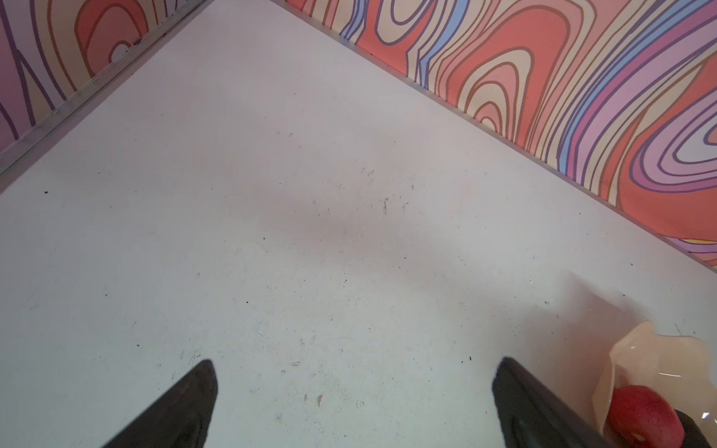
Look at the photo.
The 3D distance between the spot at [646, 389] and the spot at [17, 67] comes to 71 cm.
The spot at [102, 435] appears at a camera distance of 20 cm.
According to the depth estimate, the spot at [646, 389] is 32 cm from the camera.
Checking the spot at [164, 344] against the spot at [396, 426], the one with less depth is the spot at [164, 344].
